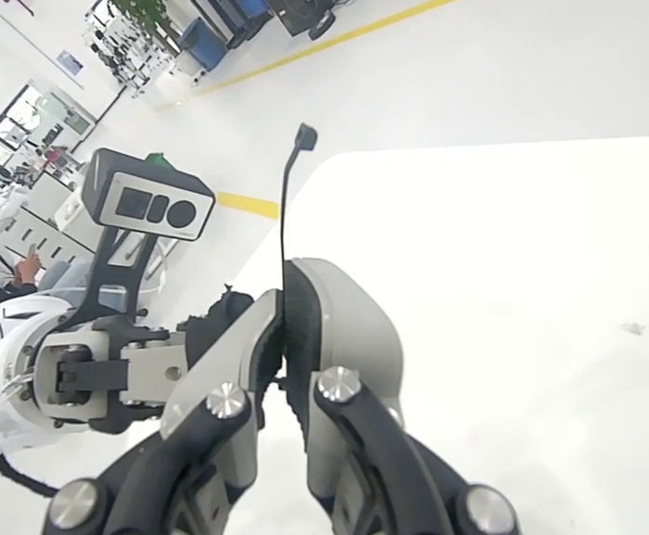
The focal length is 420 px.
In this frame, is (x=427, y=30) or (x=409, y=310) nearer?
(x=409, y=310)

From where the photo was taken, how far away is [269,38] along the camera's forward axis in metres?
4.18

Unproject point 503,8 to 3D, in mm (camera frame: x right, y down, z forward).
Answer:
(779, -1144, 1994)

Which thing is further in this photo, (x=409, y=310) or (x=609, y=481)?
(x=409, y=310)

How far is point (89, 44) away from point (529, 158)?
6.17 meters

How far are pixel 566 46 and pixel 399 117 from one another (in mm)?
641

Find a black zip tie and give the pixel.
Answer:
(304, 138)

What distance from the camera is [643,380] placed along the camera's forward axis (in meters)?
0.29

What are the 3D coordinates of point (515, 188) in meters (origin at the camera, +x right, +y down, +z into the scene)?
(0.191, -0.079, 0.449)

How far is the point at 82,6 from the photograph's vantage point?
16.403 ft

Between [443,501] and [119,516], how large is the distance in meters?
0.06

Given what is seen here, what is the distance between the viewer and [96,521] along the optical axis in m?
0.06

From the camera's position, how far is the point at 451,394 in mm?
353

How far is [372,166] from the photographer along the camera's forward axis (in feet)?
2.08

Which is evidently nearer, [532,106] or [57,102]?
[532,106]

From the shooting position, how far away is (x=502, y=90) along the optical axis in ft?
5.45

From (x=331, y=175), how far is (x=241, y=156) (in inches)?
94.54

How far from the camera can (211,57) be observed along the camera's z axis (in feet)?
15.39
